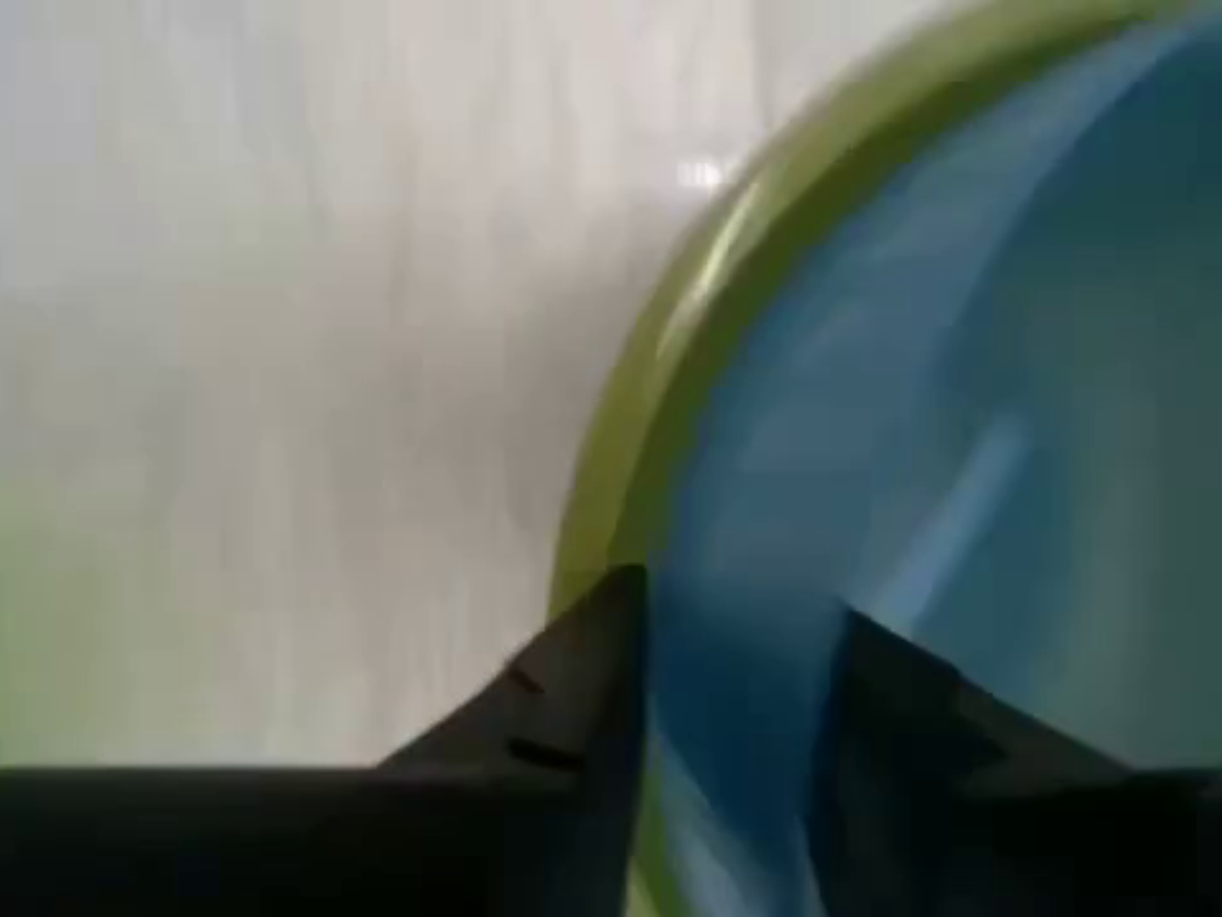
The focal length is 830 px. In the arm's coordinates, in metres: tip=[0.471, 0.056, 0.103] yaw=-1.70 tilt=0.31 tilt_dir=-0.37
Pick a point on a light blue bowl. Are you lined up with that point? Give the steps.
Light blue bowl: pixel (1085, 436)
Where the gripper would land: (648, 521)
Offset right in the picture ≈ 0.072 m
Offset up in the picture ≈ 0.020 m
Picture right, in the arm's axes = (cos(yaw), sin(yaw)) = (cos(-1.70), sin(-1.70)) = (-0.129, -0.992)
Picture up, in the arm's axes = (-sin(yaw), cos(yaw)) = (0.992, -0.129)
Move = offset right · picture right + offset up · picture up = 0.072 · (-0.129, -0.992) + 0.020 · (0.992, -0.129) = (0.011, -0.074) m
Goal = tip + move = (0.471, 0.056) + (0.011, -0.074) = (0.482, -0.018) m
Length of the move = √(0.011² + (-0.074)²) = 0.075 m
Lined up (within 0.02 m)? 0.075 ≥ 0.02, so no
